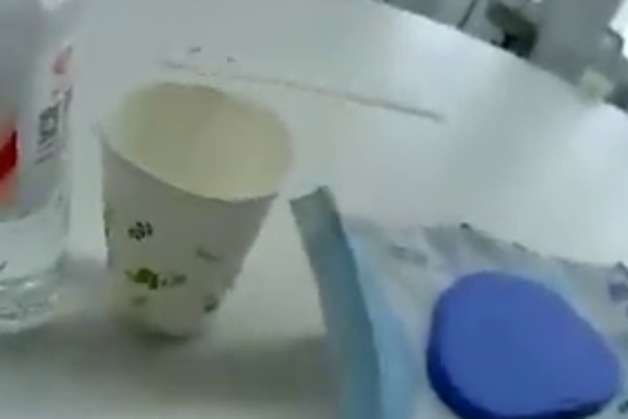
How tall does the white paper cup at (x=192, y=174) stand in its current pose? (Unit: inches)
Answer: 3.2 inches
